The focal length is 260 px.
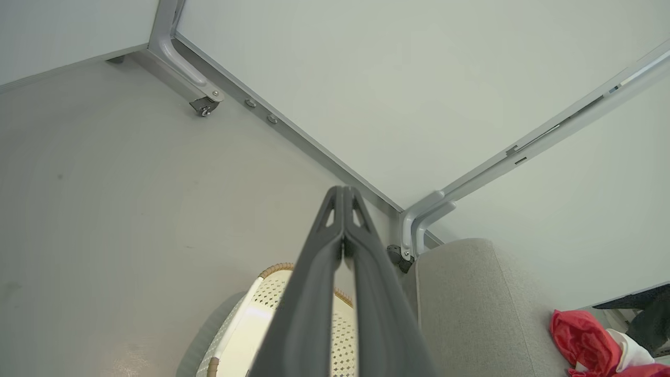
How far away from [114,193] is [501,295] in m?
0.844

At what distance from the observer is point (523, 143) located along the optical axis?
2.532 ft

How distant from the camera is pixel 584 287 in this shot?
1099 mm

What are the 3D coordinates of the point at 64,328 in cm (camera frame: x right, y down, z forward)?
(-40.3, 19.2, 35.2)

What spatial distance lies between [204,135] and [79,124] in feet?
0.867

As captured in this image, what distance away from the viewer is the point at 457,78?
694 mm

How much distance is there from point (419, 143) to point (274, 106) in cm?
49.3

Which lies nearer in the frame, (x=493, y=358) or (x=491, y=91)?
(x=493, y=358)

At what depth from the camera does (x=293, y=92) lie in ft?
2.634

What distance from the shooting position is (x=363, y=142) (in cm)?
86.6

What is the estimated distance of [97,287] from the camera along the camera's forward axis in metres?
0.403

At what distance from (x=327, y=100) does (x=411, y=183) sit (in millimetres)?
416

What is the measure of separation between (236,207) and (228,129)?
0.282 meters

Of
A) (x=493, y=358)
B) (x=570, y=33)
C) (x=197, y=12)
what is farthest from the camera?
(x=197, y=12)

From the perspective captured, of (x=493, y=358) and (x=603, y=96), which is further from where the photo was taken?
(x=603, y=96)

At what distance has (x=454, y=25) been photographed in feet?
2.036

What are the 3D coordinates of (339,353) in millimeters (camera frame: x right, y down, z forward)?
(9, 327, 535)

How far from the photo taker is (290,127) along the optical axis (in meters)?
0.936

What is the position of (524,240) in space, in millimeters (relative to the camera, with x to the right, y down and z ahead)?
(752, 161, 995)

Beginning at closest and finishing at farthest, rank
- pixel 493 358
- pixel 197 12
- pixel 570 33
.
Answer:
pixel 493 358 → pixel 570 33 → pixel 197 12

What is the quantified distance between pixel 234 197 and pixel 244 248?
0.478ft

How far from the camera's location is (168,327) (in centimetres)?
43.6

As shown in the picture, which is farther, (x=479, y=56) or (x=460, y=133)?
(x=460, y=133)
